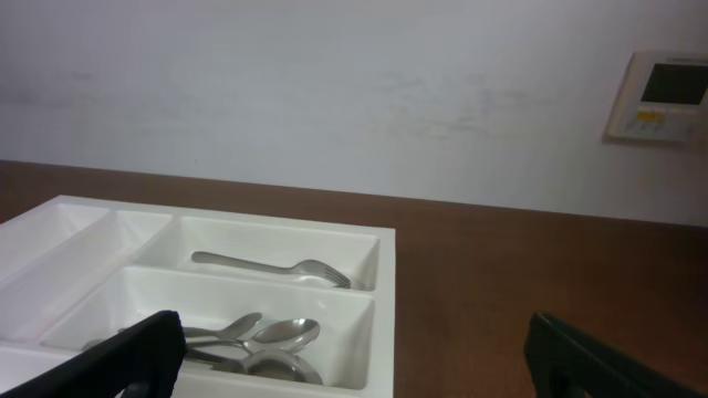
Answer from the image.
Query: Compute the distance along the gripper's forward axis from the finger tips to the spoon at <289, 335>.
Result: About 16.2 centimeters.
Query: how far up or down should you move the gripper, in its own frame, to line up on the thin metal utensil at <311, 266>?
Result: Down by 17.2 centimeters.
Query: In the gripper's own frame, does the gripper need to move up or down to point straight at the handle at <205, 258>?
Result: Down.
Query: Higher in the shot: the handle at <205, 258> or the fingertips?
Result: The handle at <205, 258>.
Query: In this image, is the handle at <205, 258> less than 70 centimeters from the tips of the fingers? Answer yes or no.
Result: Yes.
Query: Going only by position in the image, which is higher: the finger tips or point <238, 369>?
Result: The finger tips.
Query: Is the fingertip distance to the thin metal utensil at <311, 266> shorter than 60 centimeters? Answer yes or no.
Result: Yes.
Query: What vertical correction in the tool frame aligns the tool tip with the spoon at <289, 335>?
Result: Down by 16.8 centimeters.
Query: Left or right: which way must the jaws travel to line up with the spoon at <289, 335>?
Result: Left.
